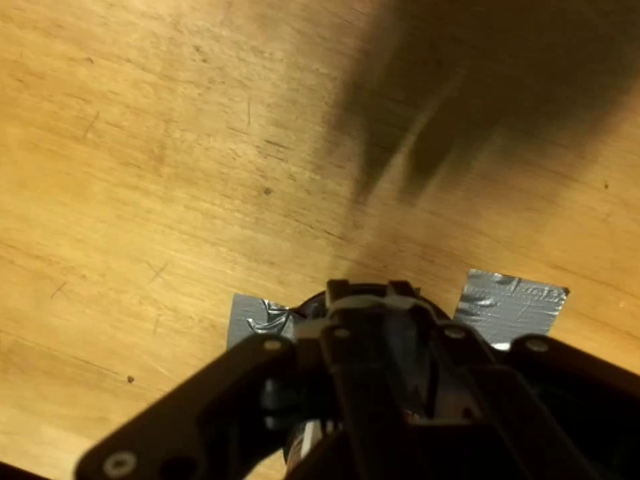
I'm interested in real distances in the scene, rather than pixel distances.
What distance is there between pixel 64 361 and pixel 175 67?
225 mm

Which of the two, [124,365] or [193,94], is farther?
[124,365]

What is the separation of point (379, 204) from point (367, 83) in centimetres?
5.8

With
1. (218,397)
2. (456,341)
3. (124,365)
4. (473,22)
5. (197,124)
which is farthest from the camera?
(124,365)

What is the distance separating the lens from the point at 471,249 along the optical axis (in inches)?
9.72

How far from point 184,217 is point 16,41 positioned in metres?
0.111

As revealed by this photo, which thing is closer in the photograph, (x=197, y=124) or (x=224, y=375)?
(x=224, y=375)

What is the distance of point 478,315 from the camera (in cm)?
26.6

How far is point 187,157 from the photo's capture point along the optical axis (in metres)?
0.236

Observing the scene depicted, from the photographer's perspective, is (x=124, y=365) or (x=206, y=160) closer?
(x=206, y=160)

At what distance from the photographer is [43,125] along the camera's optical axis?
0.235 m

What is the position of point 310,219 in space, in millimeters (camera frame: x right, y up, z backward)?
(-5, 10, -247)

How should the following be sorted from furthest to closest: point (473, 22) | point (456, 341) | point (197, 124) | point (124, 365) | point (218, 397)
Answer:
point (124, 365) → point (197, 124) → point (473, 22) → point (456, 341) → point (218, 397)

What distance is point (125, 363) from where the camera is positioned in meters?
0.317

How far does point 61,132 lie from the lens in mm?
236

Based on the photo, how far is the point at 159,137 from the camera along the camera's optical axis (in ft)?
0.761

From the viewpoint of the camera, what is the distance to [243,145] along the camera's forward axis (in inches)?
9.05

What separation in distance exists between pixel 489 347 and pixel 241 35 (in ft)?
0.514

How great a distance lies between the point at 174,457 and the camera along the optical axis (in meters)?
0.083

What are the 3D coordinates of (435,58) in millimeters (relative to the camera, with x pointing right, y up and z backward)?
(47, 74, -203)

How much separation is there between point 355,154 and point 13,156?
0.178 meters

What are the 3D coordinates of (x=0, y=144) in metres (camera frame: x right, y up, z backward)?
(-0.166, 0.050, -0.242)

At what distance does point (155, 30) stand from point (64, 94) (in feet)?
0.191
